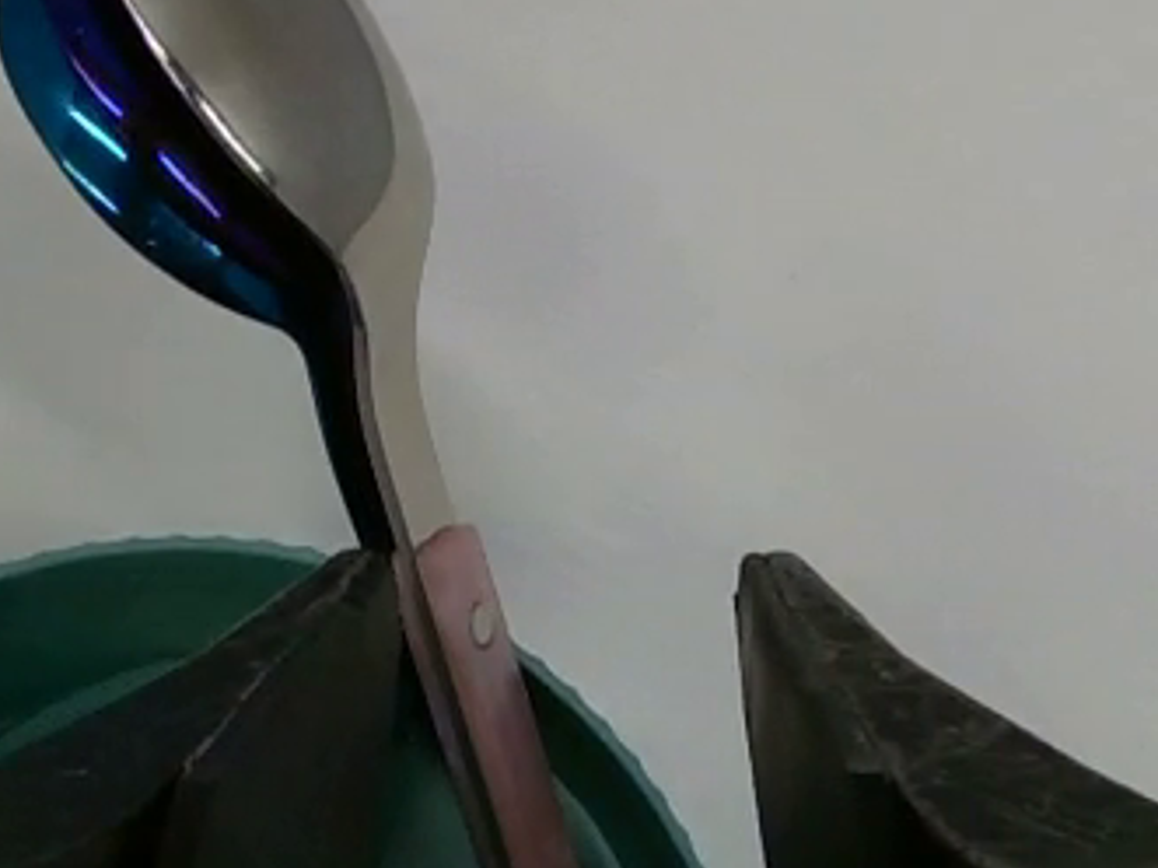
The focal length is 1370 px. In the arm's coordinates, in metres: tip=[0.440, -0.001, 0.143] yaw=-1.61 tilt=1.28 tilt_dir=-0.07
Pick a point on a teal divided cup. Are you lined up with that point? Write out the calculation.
Teal divided cup: pixel (26, 649)
Spot straight below the gripper: (546, 638)
Offset right in the picture ≈ -0.070 m
Offset up in the picture ≈ 0.001 m
Picture right, in the arm's axes = (cos(yaw), sin(yaw)) = (cos(-1.61), sin(-1.61)) = (-0.039, -0.999)
Picture up, in the arm's axes = (-sin(yaw), cos(yaw)) = (0.999, -0.039)
Move = offset right * picture right + offset up * picture up = -0.070 * (-0.039, -0.999) + 0.001 * (0.999, -0.039) = (0.004, 0.070) m
Goal = tip + move = (0.440, -0.001) + (0.004, 0.070) = (0.444, 0.069) m
Length of the move = sqrt(0.004^2 + 0.070^2) = 0.070 m
Lined up (within 0.02 m)? 0.070 >= 0.02, so no
